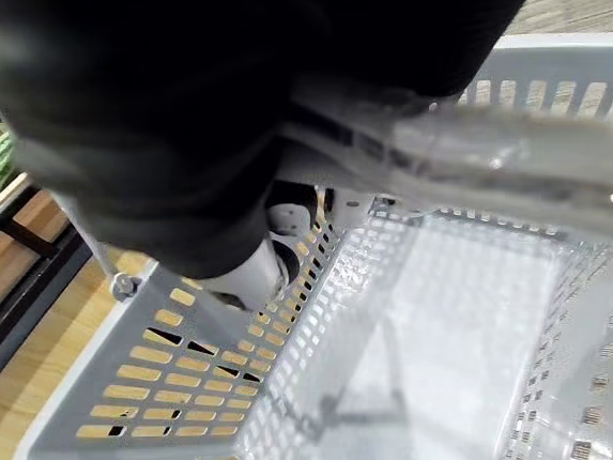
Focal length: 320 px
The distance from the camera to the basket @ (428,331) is 30 cm.
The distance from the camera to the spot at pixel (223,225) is 7 cm.
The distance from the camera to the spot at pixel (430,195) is 7 cm.
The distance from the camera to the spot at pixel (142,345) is 20 cm.
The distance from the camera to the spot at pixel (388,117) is 6 cm.
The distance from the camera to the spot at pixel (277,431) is 31 cm.
